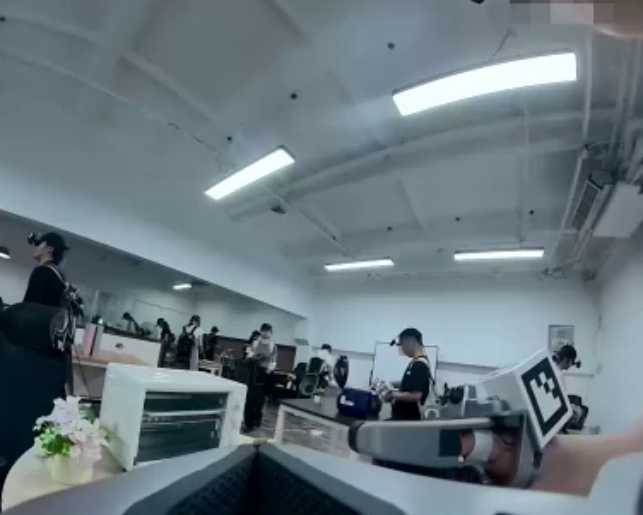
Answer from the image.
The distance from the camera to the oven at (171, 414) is 58 cm.
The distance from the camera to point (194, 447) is 63 cm.
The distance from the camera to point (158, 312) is 424 cm.
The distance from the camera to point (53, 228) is 218 cm.
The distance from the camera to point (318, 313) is 585 cm.
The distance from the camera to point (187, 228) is 380 cm.
